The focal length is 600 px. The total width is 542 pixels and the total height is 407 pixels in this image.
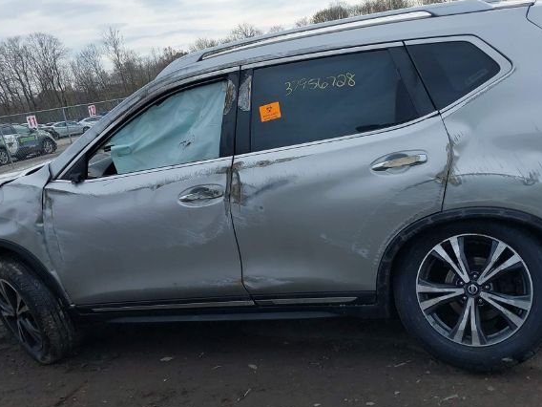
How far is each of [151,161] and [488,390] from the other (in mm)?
2273

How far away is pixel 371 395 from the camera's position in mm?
3155

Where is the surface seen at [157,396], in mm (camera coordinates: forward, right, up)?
(3542, -662, -1128)

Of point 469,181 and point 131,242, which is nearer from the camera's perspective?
point 469,181

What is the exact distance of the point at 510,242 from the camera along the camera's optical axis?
2898 mm

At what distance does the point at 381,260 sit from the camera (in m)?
3.12

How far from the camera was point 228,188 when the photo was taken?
10.9ft

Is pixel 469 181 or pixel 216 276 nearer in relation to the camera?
pixel 469 181

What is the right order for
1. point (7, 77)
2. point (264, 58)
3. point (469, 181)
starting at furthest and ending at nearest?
point (7, 77)
point (264, 58)
point (469, 181)

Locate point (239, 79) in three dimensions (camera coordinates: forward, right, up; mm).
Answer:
(3461, -184, 716)

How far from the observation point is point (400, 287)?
10.4ft

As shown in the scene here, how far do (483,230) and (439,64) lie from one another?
2.88ft

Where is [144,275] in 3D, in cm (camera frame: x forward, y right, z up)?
(364, -76, -44)

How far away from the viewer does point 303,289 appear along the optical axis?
3330 mm

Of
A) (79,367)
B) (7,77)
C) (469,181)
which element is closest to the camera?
(469,181)

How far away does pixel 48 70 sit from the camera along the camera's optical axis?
7916cm

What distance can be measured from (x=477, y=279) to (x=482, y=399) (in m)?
0.59

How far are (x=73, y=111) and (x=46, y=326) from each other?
30.3m

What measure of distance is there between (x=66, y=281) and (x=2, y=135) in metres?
20.7

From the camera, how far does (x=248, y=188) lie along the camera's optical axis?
3.28 m

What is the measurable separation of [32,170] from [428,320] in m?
2.85

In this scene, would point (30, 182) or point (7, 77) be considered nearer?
point (30, 182)

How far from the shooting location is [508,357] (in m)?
3.02
